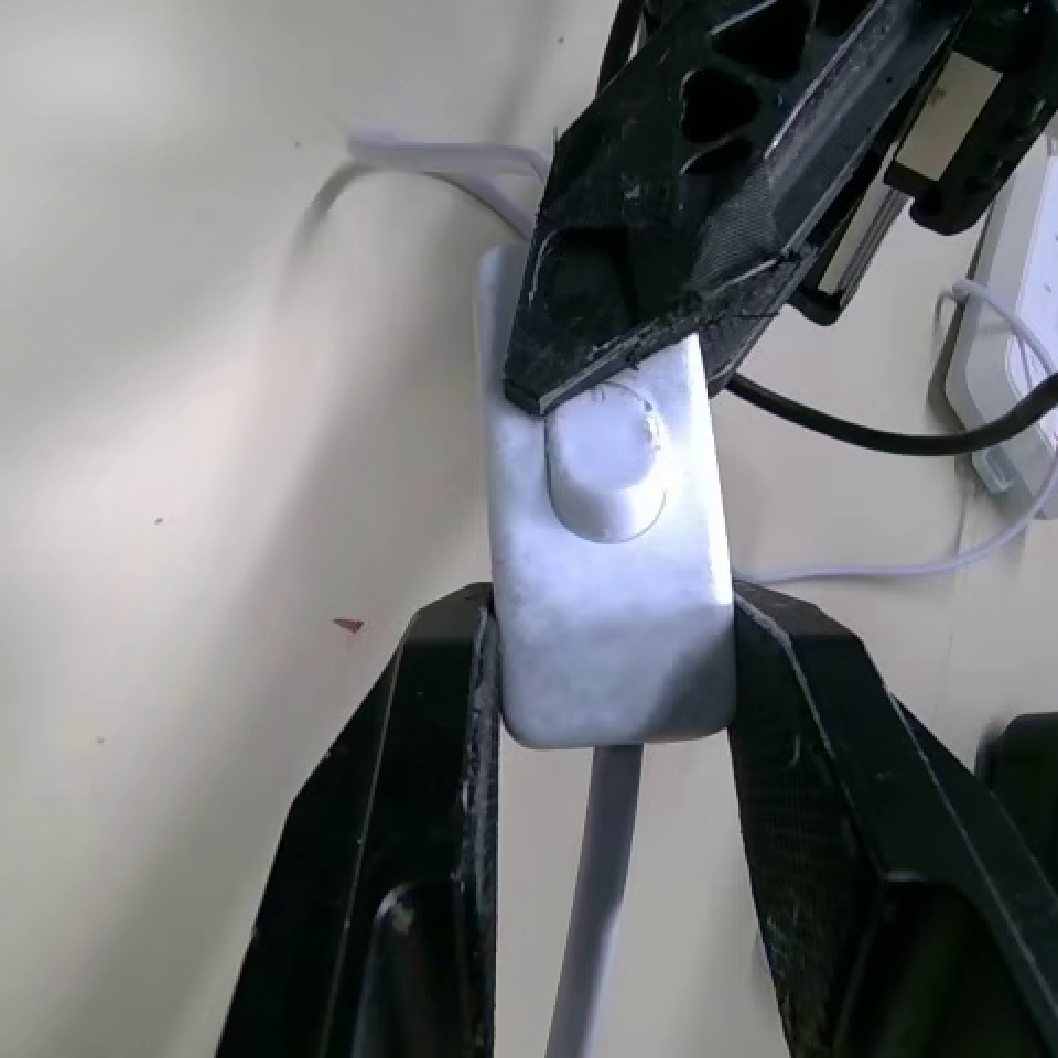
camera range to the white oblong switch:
9 cm
